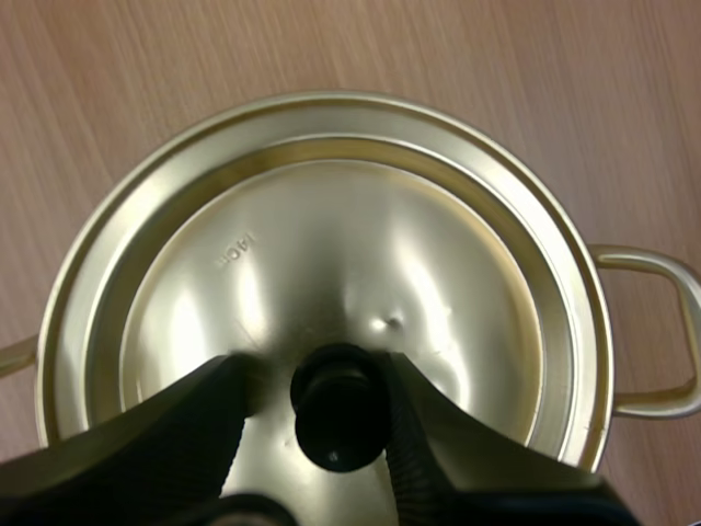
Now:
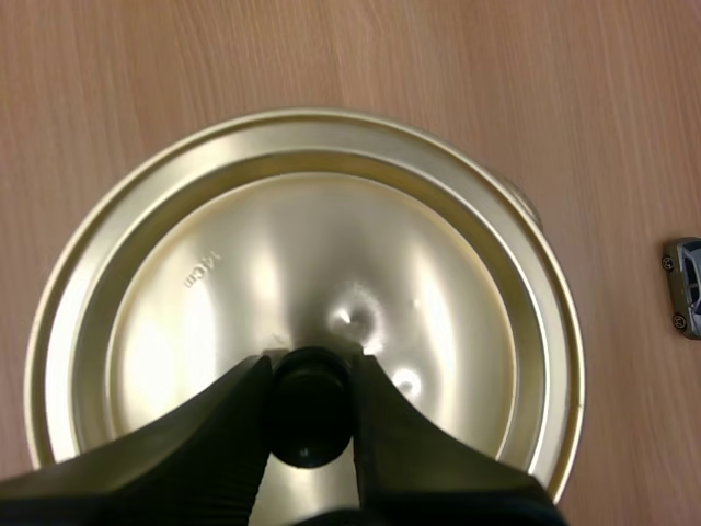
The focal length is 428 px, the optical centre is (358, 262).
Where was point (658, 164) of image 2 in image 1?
out of view
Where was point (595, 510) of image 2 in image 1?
[670, 430]
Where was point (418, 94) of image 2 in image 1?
out of view
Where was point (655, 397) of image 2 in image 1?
out of view
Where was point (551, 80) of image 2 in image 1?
out of view
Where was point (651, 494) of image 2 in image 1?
out of view
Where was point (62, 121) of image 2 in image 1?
out of view
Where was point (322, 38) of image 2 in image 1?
out of view
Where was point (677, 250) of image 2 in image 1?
out of view
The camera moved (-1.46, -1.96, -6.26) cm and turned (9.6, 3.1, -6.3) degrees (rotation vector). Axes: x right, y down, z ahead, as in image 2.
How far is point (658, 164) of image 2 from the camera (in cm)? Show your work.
Same point in image 1: out of view, so can't triangulate
Depth by eye ≈ 29.7 cm
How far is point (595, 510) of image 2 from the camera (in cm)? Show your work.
Same point in image 1: (670, 430)
Lens distortion: small
Corrected for the turn = (670, 430) rotated by (-9.6, -3.1, 6.3) degrees = (637, 546)
Parallax in x = 637 − 595 = 42 px
Pixels from centre = 637 − 358 = 279 px
Depth = (focal length × move right − pixels from centre × move ahead) ÷ parallax = (428 × (-1.46) − 279 × (-6.26)) ÷ 42 = (-624.88 − (-1746.54)) ÷ 42 = 1121.66 ÷ 42 = 26.7 cm
